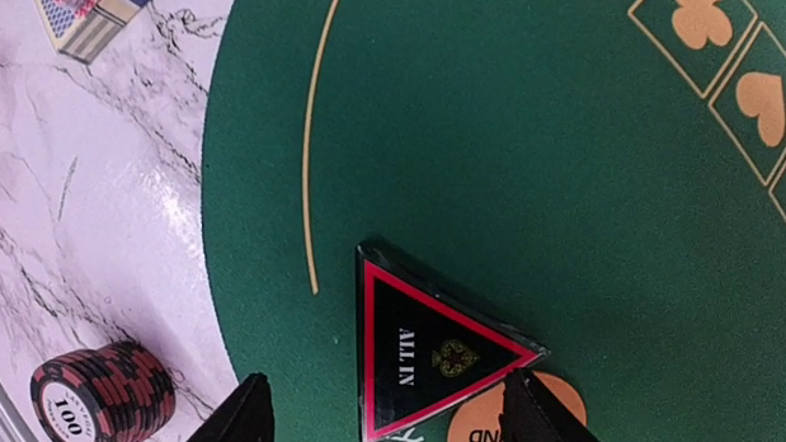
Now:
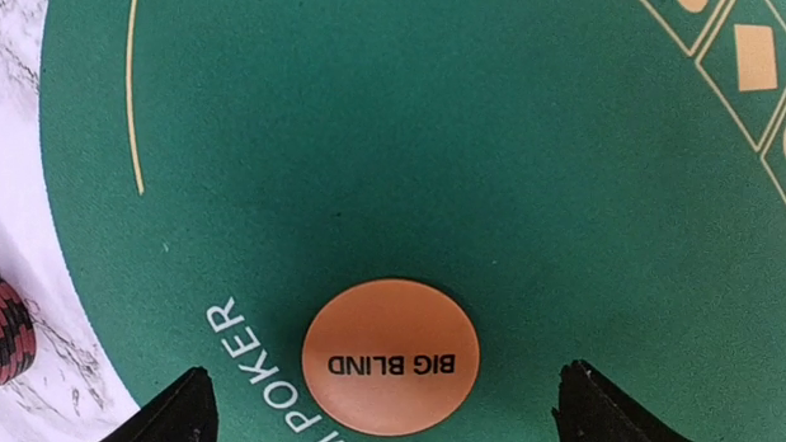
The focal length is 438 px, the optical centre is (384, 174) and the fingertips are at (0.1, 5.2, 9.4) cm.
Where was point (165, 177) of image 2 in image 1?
[342, 281]
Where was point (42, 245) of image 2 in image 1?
[196, 325]
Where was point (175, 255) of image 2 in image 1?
[344, 347]
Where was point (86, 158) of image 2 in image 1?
[257, 256]
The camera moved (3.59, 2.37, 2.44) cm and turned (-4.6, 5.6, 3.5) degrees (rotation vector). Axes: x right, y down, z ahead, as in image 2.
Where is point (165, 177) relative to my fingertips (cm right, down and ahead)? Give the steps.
In image 1: (342, 281)
Lens distortion: too large to triangulate
Depth ≈ 11.2 cm
Right of the camera ≈ -6.1 cm
Down from the camera ≈ 0.1 cm
From the fingertips = (right, down, depth) − fingertips = (-6.1, 0.1, 11.2) − (0.1, 5.2, 9.4) = (-6.2, -5.1, 1.8) cm
Between the fingers? no
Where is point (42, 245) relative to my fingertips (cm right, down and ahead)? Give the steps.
In image 1: (196, 325)
Lens distortion: too large to triangulate
Depth ≈ 11.4 cm
Right of the camera ≈ -11.4 cm
Down from the camera ≈ 2.4 cm
From the fingertips = (right, down, depth) − fingertips = (-11.4, 2.4, 11.4) − (0.1, 5.2, 9.4) = (-11.5, -2.8, 2.0) cm
Between the fingers? no
